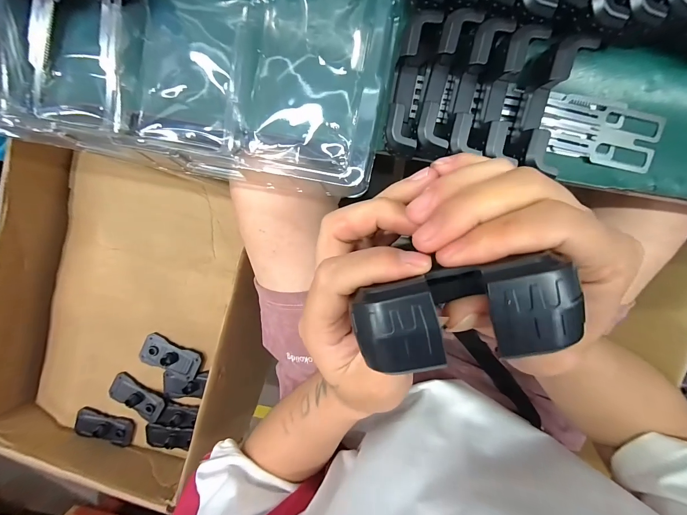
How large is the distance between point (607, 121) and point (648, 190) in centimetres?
6.8

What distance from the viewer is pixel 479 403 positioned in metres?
0.326

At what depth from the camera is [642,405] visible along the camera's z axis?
0.768 ft

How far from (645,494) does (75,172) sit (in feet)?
2.799

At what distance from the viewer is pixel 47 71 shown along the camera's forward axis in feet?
0.858

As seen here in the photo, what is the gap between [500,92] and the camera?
0.757 feet

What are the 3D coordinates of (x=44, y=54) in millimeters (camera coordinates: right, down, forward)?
(-253, -172, 257)

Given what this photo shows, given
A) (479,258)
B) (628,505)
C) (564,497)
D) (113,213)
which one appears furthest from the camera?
(113,213)

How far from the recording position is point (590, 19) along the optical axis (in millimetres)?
198

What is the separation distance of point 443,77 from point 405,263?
191 millimetres

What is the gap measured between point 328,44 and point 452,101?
0.357 feet

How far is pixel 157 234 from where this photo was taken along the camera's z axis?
21.49 inches

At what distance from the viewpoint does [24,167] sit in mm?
493

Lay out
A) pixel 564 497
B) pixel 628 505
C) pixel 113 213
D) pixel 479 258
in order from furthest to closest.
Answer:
pixel 113 213, pixel 564 497, pixel 628 505, pixel 479 258

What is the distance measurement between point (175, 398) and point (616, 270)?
70.2 centimetres

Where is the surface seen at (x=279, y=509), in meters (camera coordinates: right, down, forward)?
(-0.053, 0.209, 0.250)

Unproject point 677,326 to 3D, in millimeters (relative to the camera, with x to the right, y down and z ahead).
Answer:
(501, 103, 453)

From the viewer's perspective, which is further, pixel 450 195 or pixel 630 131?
pixel 630 131

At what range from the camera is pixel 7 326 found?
1.798 feet

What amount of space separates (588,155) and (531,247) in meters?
0.200

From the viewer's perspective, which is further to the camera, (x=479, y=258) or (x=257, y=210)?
(x=257, y=210)

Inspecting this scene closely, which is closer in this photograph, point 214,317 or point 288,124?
point 288,124

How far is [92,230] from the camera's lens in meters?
0.558
